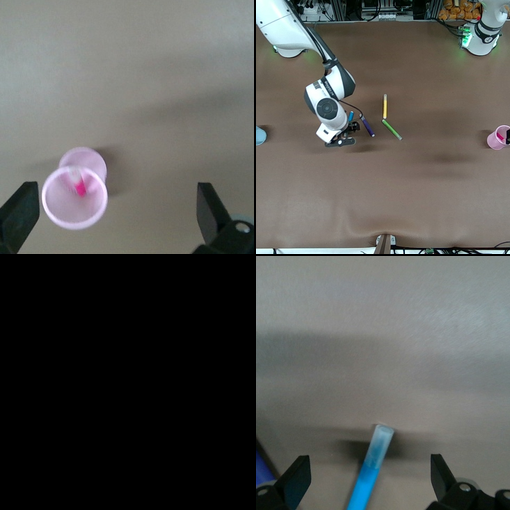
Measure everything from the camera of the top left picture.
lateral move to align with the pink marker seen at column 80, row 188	left: 0.08 metres
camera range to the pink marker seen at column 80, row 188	0.45 metres
